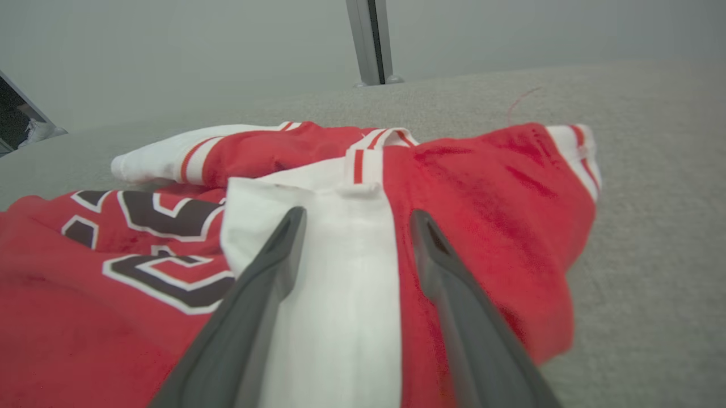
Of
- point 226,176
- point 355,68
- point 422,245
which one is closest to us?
point 422,245

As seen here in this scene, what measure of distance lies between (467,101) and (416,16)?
1.172 ft

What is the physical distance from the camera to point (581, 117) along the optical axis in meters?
0.175

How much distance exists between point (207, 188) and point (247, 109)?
0.181 metres

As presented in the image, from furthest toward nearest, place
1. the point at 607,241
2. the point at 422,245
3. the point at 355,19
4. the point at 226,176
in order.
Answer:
the point at 355,19
the point at 226,176
the point at 607,241
the point at 422,245

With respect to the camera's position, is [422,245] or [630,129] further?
[630,129]

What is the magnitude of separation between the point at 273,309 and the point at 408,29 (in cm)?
55.1

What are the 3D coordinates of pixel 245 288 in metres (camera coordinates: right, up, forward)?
(-0.030, -0.023, 0.072)

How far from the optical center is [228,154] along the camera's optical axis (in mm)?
142

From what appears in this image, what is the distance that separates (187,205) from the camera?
120 millimetres

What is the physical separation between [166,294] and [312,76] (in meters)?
0.559

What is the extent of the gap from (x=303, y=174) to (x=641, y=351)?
13.6 cm

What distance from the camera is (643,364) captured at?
0.270 feet

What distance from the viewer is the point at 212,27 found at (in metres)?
0.533

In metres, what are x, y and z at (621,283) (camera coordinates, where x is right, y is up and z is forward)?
(0.097, -0.031, 0.100)

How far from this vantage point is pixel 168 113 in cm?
70.2

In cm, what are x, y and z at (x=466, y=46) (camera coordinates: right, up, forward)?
(18.8, 28.0, 49.8)

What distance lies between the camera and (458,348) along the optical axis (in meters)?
0.065

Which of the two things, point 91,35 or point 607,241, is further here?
point 91,35

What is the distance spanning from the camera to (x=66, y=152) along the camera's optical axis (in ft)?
1.093

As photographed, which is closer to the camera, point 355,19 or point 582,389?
point 582,389

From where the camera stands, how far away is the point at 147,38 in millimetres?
570

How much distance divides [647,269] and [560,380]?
58 mm
